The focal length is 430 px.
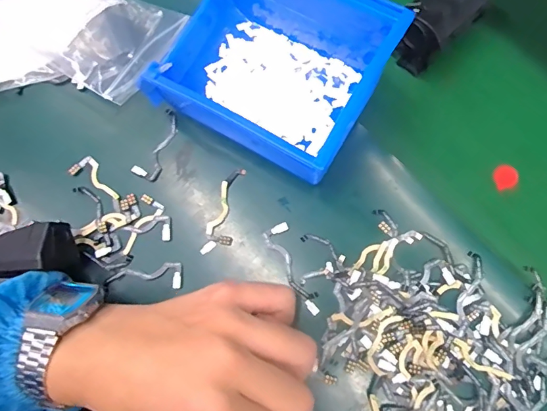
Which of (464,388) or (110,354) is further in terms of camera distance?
(464,388)

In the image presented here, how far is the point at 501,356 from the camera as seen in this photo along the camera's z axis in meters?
0.254

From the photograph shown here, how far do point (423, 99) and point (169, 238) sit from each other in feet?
0.686

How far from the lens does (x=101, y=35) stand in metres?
0.334

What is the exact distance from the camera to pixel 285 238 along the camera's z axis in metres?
0.288

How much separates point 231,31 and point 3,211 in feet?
0.683

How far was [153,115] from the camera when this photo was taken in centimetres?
31.8

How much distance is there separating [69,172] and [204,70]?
0.121m

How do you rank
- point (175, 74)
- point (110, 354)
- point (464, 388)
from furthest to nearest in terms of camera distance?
point (175, 74)
point (464, 388)
point (110, 354)

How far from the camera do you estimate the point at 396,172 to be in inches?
11.52

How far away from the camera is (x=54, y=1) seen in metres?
0.311

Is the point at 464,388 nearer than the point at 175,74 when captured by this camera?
Yes

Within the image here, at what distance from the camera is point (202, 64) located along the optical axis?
0.308m

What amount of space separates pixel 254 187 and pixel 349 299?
0.099 meters

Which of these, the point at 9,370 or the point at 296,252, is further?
the point at 296,252

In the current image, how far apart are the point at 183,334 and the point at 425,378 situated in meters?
0.147

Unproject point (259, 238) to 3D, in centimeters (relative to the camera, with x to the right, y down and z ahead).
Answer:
(-0.9, 2.2, 29.1)

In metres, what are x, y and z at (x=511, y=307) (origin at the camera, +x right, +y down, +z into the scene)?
(0.148, 0.063, 0.262)

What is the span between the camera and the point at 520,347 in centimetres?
25.5

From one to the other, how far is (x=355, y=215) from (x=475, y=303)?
9.3 centimetres

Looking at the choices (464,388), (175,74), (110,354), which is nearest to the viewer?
(110,354)

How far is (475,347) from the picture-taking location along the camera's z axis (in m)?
0.259

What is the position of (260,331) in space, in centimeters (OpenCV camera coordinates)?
(-0.7, 6.5, 22.3)
